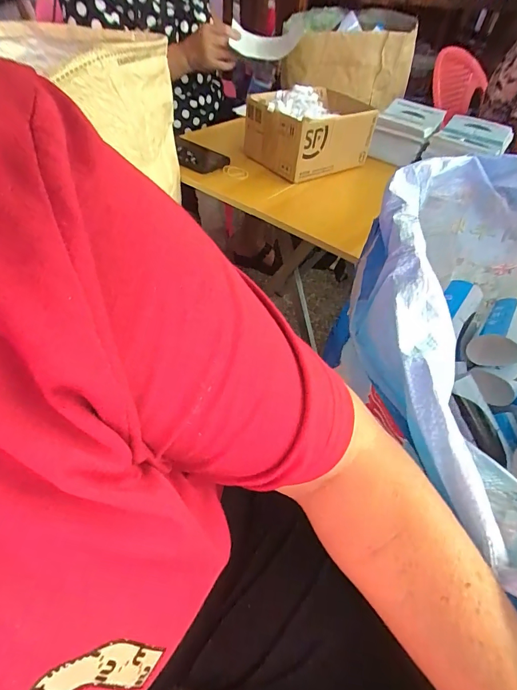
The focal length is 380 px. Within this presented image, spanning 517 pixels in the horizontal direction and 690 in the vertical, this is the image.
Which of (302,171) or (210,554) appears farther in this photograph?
(302,171)

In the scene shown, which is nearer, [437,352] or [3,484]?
[3,484]

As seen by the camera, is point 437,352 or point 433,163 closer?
point 437,352

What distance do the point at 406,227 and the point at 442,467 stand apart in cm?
19.4

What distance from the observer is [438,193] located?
410 mm

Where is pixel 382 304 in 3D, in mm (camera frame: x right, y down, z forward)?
(102, -33, 317)

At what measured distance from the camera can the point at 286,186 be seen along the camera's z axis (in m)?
0.71

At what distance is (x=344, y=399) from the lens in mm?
209

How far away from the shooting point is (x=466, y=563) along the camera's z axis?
0.20 meters

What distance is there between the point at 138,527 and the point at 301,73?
1.24 m

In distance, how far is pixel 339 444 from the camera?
0.20 metres

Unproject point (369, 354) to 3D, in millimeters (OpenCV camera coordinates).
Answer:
(95, 8, 330)

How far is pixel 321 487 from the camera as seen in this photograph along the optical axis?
218mm

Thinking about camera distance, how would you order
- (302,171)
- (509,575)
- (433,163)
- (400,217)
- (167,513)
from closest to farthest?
(167,513)
(509,575)
(400,217)
(433,163)
(302,171)

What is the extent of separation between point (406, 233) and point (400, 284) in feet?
0.16

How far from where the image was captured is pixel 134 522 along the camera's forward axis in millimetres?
129

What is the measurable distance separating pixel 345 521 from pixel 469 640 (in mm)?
73

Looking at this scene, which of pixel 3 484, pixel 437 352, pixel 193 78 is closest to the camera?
pixel 3 484

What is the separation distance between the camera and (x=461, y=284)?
1.570 ft

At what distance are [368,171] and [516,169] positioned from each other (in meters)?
0.45

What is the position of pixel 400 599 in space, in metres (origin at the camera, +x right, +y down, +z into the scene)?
(0.072, 0.129, 0.194)

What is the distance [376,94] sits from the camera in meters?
1.14

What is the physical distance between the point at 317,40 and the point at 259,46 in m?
0.21
